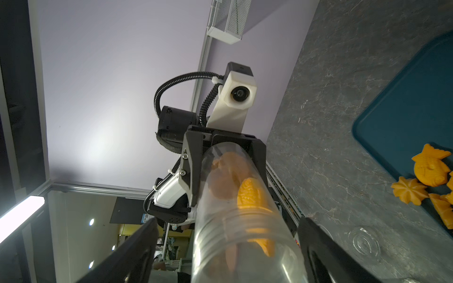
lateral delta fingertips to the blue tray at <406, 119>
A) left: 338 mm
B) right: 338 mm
B
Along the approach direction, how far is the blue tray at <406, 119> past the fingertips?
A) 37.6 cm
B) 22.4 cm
B
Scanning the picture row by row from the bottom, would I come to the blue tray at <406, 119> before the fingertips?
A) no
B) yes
A
